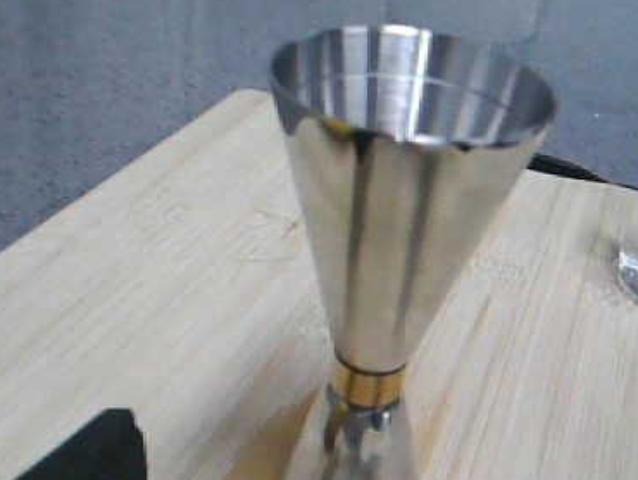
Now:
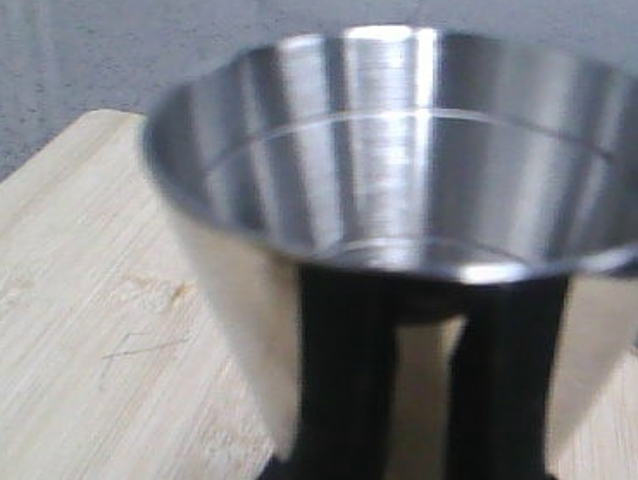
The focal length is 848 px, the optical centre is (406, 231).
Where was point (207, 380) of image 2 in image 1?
[309, 285]
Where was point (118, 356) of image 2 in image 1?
[247, 261]
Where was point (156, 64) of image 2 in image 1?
hidden
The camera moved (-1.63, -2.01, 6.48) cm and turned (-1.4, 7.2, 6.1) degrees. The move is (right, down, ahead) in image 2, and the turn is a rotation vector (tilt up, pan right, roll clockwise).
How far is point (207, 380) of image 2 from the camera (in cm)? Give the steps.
In image 1: (309, 285)
Lens distortion: small
Corrected for the turn = (309, 285) rotated by (1.4, -7.2, -6.1) degrees = (205, 281)
Shift in y = 281 - 380 = -99 px
Pixels from centre = 281 - 231 = 50 px
Depth = (focal length × move down - pixels from centre × move ahead) / shift = (848 × (-2.01) - 50 × 6.48) / (-99) = (-1704.48 - 324) / (-99) = -2028.48 / (-99) = 20.5 cm
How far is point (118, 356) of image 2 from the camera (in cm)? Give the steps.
In image 1: (247, 261)
Lens distortion: small
Corrected for the turn = (247, 261) rotated by (1.4, -7.2, -6.1) degrees = (137, 264)
Shift in y = 264 - 356 = -92 px
Pixels from centre = 264 - 231 = 33 px
Depth = (focal length × move down - pixels from centre × move ahead) / shift = (848 × (-2.01) - 33 × 6.48) / (-92) = (-1704.48 - 213.84) / (-92) = -1918.32 / (-92) = 20.9 cm
